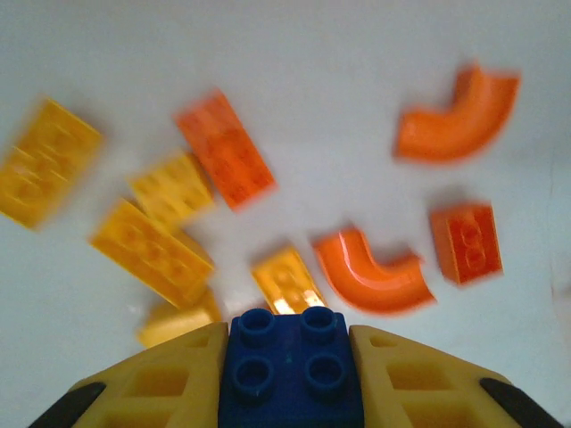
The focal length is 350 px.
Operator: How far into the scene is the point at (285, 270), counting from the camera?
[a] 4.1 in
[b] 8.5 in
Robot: b
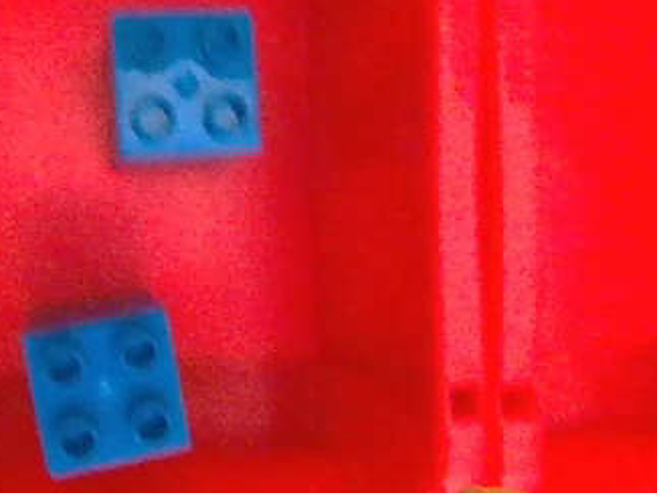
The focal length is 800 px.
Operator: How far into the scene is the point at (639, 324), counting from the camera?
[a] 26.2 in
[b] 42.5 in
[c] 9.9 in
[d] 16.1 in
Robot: c
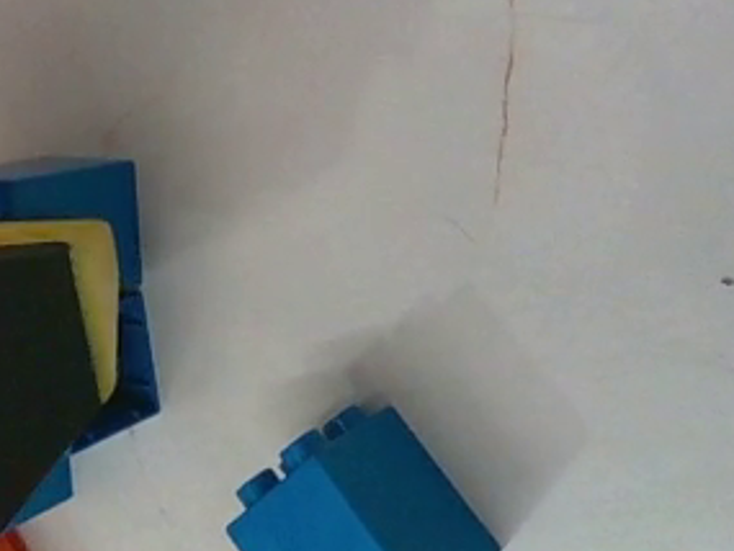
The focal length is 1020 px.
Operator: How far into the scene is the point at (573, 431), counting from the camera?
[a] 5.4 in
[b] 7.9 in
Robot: b
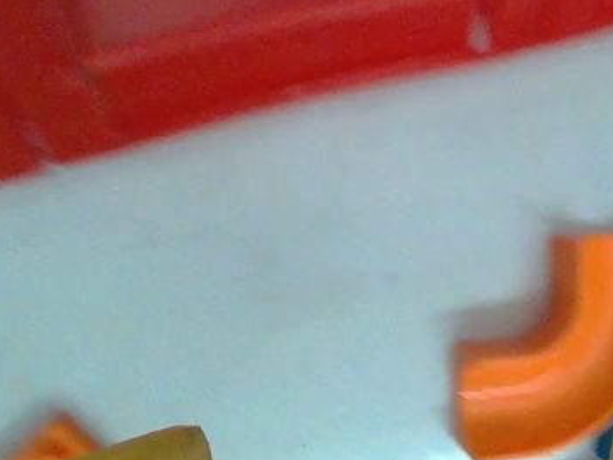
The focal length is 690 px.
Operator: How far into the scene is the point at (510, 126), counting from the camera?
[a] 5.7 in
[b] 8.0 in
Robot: b
